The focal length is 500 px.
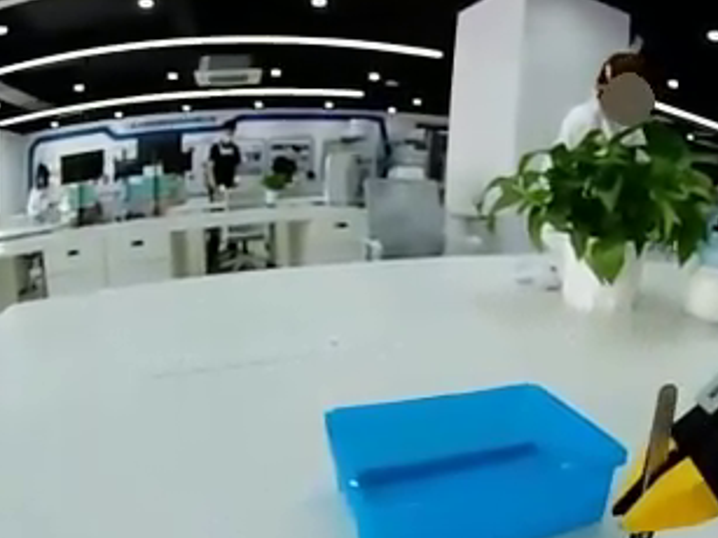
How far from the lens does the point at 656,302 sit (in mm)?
815

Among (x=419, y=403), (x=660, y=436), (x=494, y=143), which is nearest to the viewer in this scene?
(x=660, y=436)

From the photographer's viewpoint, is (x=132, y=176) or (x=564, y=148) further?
(x=132, y=176)

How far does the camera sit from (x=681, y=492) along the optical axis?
6.34 inches

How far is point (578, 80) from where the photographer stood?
9.690ft

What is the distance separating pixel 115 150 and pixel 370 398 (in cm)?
533.6

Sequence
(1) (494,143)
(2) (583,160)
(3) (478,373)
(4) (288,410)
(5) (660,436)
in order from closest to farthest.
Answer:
(5) (660,436), (4) (288,410), (3) (478,373), (2) (583,160), (1) (494,143)

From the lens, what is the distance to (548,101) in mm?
2950

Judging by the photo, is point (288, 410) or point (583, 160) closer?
point (288, 410)

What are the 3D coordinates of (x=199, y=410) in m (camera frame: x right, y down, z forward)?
(-0.163, 0.131, 0.457)

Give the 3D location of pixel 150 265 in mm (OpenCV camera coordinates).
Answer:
(-1139, -50, 2509)

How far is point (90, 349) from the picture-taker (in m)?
0.647

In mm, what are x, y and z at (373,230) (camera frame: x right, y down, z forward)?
(73, -208, 2686)

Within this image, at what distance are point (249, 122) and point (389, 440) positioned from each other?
5163 millimetres

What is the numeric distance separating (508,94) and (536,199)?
2.550m

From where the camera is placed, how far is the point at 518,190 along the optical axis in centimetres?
79.4

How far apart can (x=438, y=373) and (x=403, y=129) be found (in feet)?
15.852

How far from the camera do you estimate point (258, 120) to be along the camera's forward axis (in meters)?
5.067

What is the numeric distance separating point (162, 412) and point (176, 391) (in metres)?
0.050

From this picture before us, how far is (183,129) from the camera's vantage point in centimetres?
499.0

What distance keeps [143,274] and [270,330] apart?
208.1 cm

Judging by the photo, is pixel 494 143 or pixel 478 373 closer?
pixel 478 373

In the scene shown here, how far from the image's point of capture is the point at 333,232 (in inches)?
111.94
